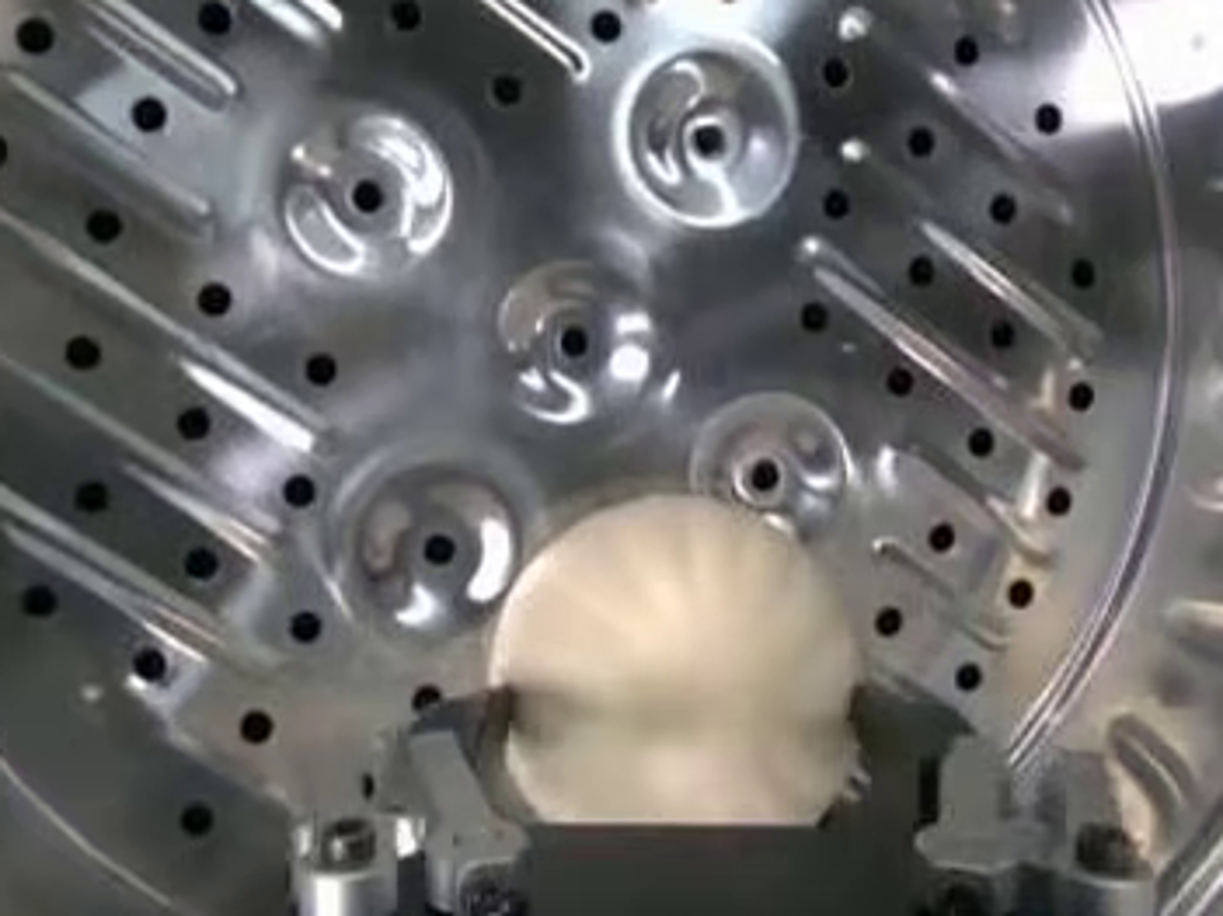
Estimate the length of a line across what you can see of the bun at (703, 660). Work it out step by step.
Actual size ≈ 7.7 cm
Edge pixels: (489, 660), (858, 660)
Size in pixels = 858 − 489 = 369 px
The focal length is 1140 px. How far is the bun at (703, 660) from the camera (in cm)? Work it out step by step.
Distance = focal length × actual size / size in pixels = 1140 × 7.7 / 369 = 23.8 cm
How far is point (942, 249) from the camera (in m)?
0.252
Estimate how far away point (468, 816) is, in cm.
15.6
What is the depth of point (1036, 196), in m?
0.254
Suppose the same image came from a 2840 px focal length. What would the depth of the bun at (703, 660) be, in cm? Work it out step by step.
Distance = focal length × actual size / size in pixels = 2840 × 7.7 / 369 = 59.3 cm
